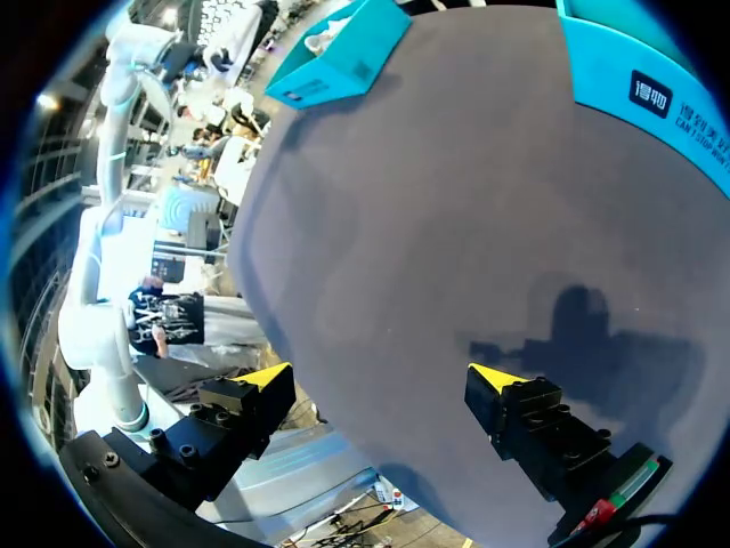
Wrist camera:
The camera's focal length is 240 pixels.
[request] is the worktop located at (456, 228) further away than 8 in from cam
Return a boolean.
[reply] True
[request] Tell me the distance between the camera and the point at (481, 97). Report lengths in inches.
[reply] 10.0
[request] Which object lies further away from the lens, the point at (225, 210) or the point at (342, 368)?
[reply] point at (225, 210)
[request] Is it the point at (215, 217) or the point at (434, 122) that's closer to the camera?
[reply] point at (434, 122)
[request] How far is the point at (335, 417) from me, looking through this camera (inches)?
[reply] 15.4
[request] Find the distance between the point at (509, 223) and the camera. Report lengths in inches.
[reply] 9.4
